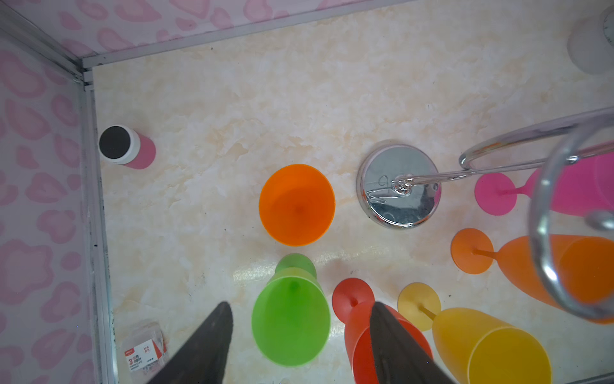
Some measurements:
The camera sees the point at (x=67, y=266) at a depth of 400 mm.
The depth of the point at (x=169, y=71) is 431 mm.
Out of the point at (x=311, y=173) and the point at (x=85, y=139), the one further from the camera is the point at (x=85, y=139).
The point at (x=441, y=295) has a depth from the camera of 377 mm.
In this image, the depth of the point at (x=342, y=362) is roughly 367 mm.
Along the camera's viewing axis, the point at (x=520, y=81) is 417 mm out.
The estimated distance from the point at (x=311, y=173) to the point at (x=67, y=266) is 497 mm.
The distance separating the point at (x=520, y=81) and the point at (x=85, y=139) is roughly 894 mm.
